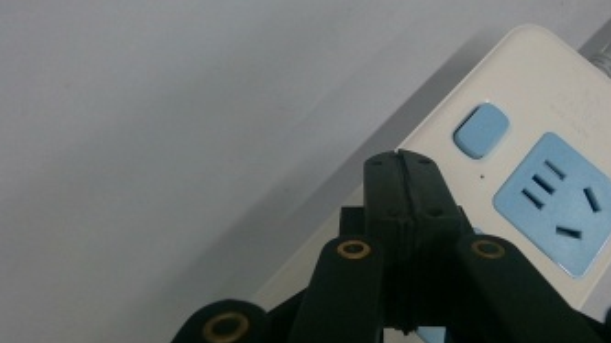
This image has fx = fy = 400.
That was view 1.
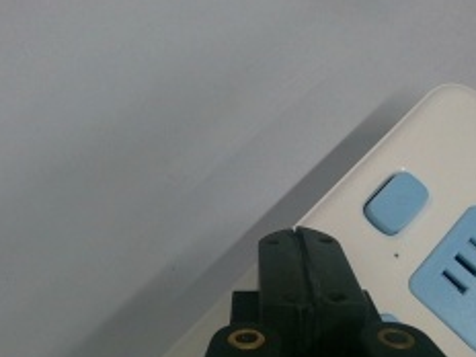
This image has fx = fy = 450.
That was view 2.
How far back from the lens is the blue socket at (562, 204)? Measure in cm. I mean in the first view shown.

Approximately 12.0cm.

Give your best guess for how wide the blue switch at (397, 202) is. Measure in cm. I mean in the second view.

Approximately 1.2cm.

